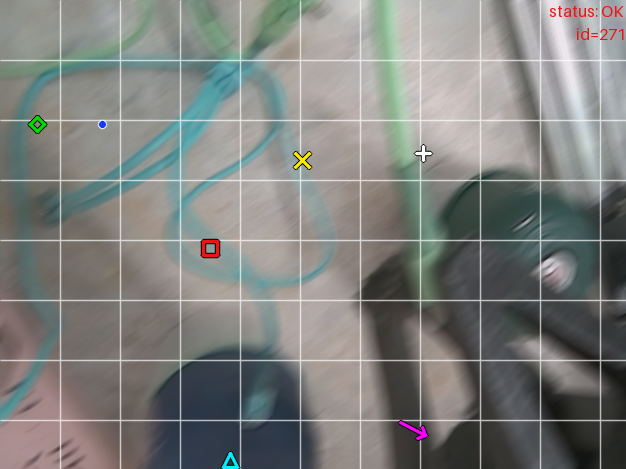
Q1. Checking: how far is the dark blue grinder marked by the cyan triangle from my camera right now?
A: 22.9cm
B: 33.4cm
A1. A

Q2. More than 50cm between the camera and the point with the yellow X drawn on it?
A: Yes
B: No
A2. B

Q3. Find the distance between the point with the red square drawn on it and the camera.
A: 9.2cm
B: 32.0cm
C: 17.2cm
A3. B

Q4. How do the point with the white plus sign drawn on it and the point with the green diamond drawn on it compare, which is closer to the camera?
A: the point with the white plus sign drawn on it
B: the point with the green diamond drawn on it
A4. B

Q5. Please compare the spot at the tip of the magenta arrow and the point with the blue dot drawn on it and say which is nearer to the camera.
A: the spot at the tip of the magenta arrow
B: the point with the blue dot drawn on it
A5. A

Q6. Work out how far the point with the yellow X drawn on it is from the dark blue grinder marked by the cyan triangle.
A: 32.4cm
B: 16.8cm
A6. B

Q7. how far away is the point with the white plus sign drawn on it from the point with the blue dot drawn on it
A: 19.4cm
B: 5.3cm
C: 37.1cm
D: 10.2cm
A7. A

